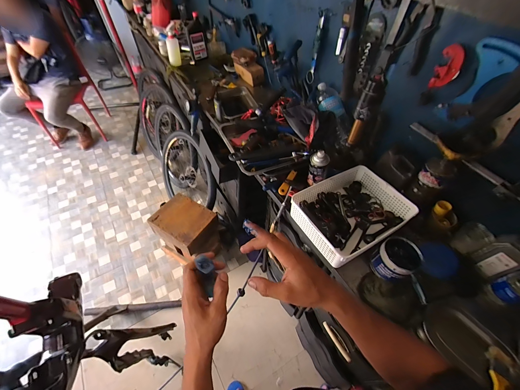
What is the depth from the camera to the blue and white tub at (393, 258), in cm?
67.5
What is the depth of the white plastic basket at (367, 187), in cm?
76.3
